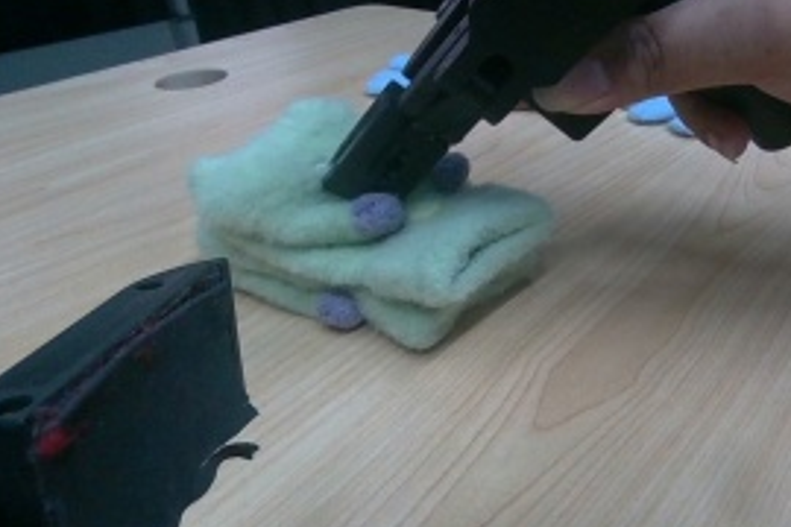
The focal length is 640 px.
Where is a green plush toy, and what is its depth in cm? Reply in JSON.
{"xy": [373, 259], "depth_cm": 19.5}
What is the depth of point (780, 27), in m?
0.15
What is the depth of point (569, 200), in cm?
28.3
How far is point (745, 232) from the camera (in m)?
0.26
